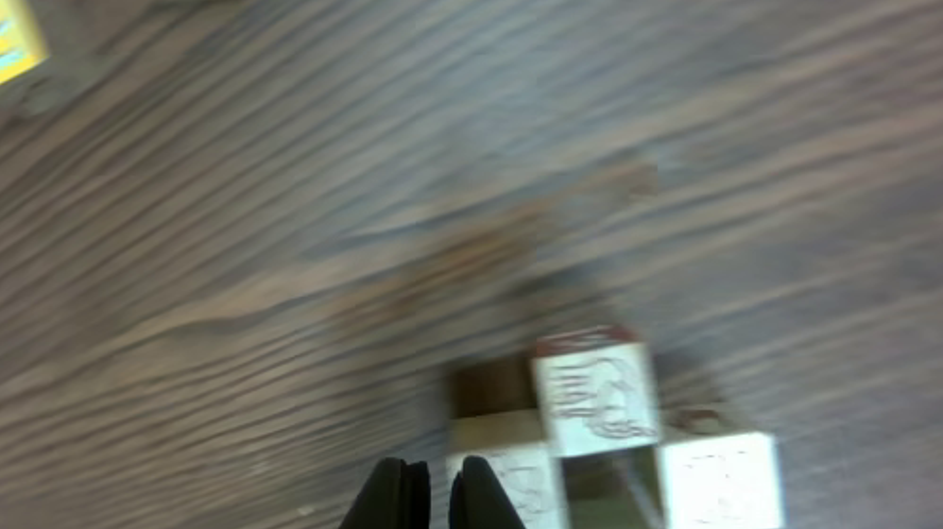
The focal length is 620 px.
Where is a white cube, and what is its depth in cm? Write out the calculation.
Pixel: (594, 378)
Edges: (541, 402), (652, 380)
Size in pixels = sqrt((652 - 541)^2 + (402 - 380)^2) = 113 px
Actual size: about 3.2 cm
Depth = focal length * actual size / size in pixels = 620 * 3.2 / 113 = 17.6 cm
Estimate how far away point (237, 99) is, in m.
0.207
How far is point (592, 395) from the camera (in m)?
0.176
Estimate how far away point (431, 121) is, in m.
0.202
